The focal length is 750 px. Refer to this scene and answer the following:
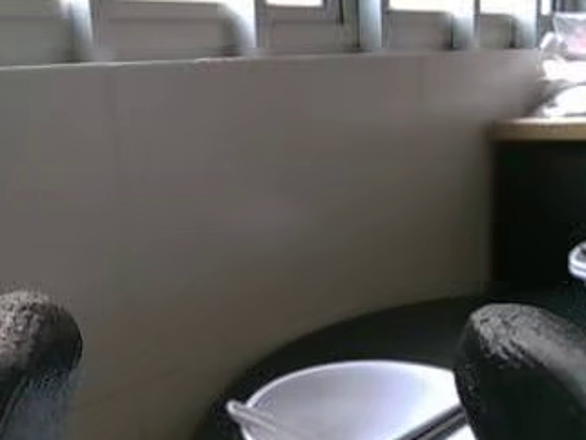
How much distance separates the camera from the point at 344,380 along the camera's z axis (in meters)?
0.433

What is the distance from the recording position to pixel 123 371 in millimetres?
527

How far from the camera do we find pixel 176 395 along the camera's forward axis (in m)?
0.566

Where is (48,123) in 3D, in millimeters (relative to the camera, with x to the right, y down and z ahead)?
(-158, -62, 469)

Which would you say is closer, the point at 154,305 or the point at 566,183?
the point at 154,305

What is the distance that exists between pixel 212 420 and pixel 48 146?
0.220 metres

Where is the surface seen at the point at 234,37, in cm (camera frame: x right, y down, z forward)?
(-5.6, -17.0, 70.0)

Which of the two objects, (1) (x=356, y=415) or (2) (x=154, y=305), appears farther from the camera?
(2) (x=154, y=305)

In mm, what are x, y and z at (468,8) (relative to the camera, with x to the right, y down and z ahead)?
(217, -264, 963)

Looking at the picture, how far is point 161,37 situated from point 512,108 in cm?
48.4

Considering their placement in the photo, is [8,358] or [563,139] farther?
[563,139]

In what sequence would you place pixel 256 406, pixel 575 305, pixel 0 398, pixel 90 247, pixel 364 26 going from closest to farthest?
pixel 0 398 < pixel 256 406 < pixel 90 247 < pixel 575 305 < pixel 364 26

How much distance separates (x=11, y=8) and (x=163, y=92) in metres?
0.126

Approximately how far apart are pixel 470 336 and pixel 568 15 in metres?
0.953

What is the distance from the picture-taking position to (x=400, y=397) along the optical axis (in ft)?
1.394

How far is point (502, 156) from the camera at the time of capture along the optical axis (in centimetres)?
90.9

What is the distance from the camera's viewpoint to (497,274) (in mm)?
938

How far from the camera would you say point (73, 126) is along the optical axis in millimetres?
484

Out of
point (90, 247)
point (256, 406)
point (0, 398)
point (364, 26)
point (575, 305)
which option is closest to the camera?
point (0, 398)

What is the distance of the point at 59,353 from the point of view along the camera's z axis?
8.9cm

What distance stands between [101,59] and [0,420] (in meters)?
0.528

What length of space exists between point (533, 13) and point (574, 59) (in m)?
0.180

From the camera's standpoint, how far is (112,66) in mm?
506
